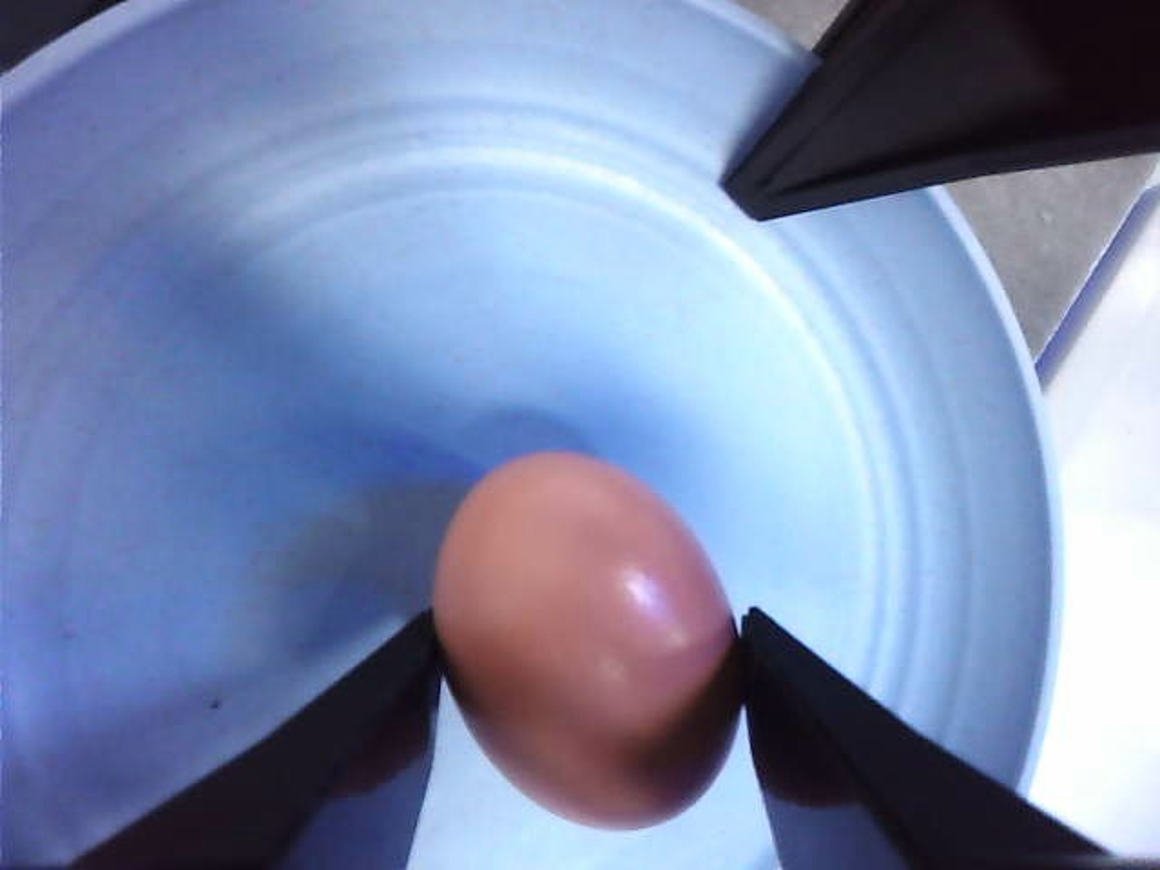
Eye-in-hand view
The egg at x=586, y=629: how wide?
41 millimeters
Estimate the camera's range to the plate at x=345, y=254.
139 millimeters
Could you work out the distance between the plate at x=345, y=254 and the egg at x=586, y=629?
76 millimeters
